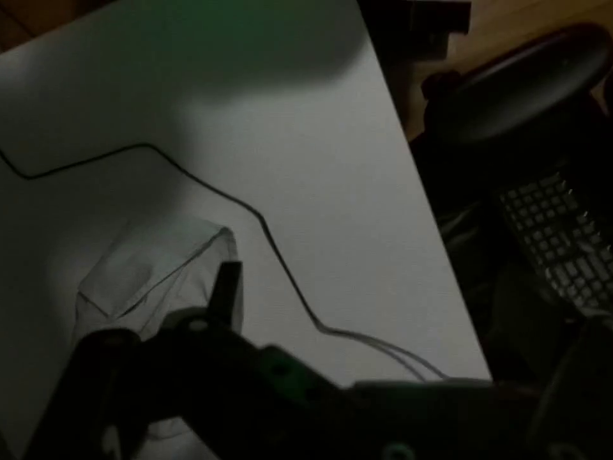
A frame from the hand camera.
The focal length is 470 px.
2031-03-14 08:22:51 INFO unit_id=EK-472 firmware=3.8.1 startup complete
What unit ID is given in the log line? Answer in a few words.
EK-472
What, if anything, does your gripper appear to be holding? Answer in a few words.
Nothing that can be seen
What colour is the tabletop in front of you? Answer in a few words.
White, looking grey in dim light
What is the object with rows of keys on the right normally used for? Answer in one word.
Typing
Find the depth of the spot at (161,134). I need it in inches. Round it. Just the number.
22
